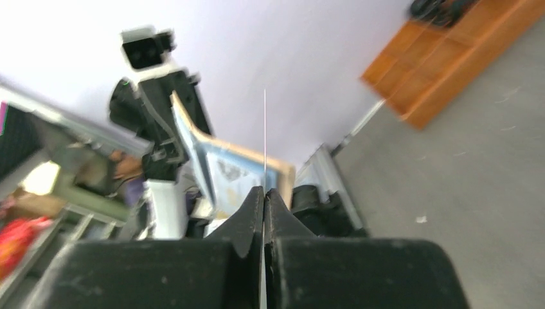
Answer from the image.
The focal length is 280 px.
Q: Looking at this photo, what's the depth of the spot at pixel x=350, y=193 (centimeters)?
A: 64 centimeters
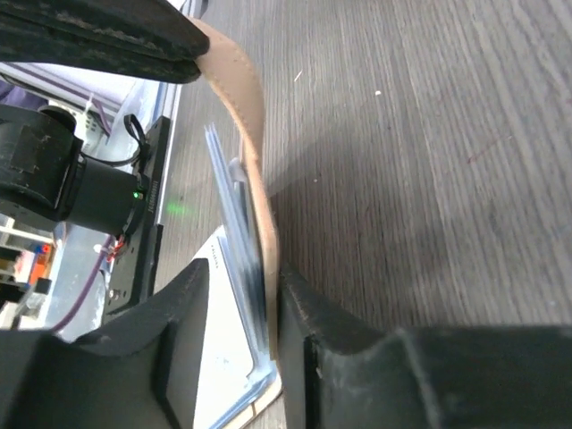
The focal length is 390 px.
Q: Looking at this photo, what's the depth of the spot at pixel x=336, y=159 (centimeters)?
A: 17 centimeters
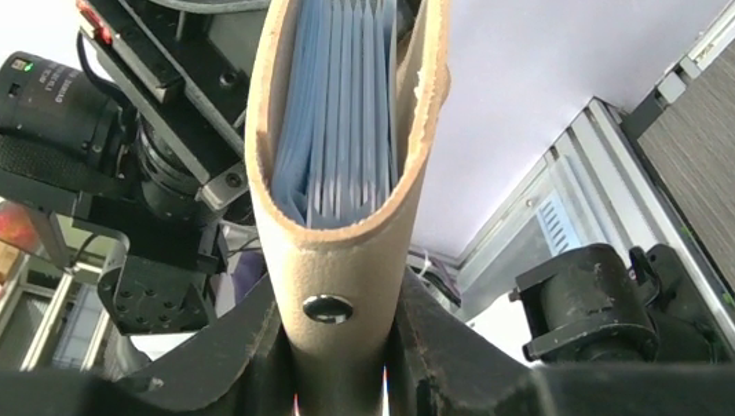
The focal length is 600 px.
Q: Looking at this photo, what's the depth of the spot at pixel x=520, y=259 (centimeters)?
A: 69 centimeters
